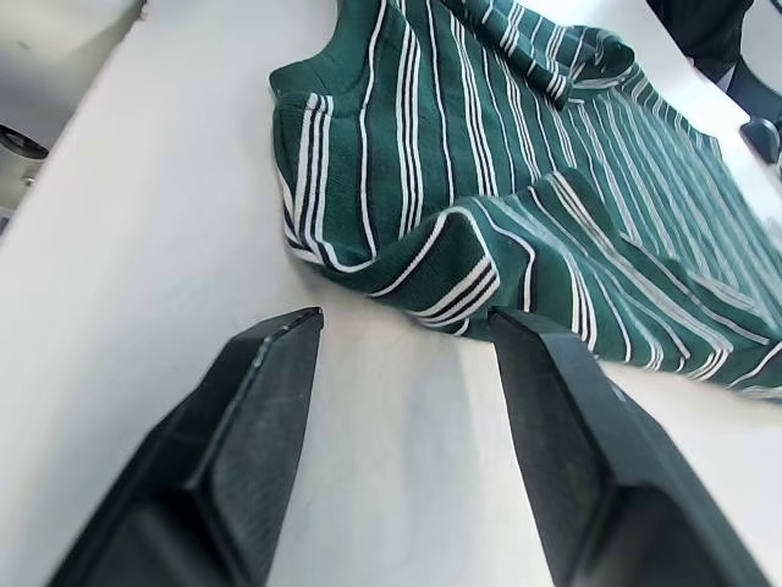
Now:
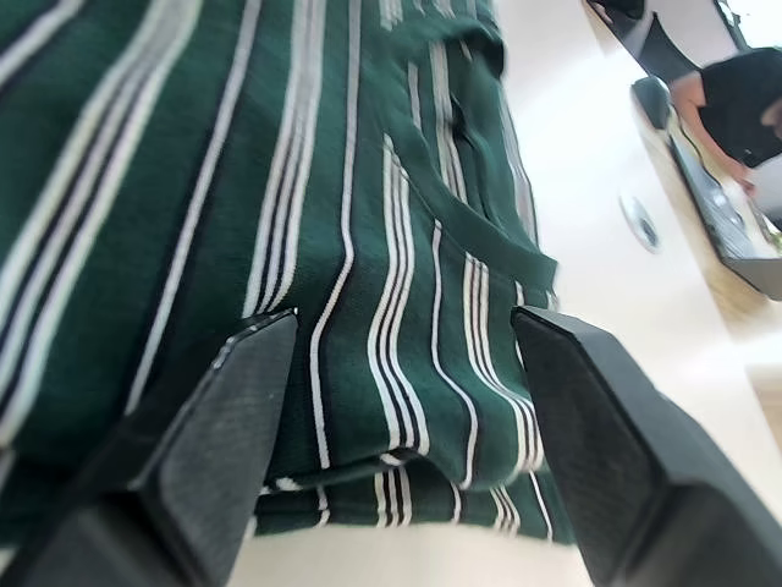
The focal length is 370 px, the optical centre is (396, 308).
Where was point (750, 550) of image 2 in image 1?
on the gripper
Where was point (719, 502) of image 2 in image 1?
on the gripper
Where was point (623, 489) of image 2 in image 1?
on the gripper
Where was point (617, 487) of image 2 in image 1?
on the gripper
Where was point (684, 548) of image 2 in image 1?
on the gripper
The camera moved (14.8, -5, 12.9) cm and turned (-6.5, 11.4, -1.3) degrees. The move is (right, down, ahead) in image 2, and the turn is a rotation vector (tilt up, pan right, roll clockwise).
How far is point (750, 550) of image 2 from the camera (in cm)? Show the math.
Same point in image 1: it moves with the camera, so can't triangulate
Depth: about 4.3 cm
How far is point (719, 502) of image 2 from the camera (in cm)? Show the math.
Same point in image 1: it moves with the camera, so can't triangulate
Depth: about 4.7 cm
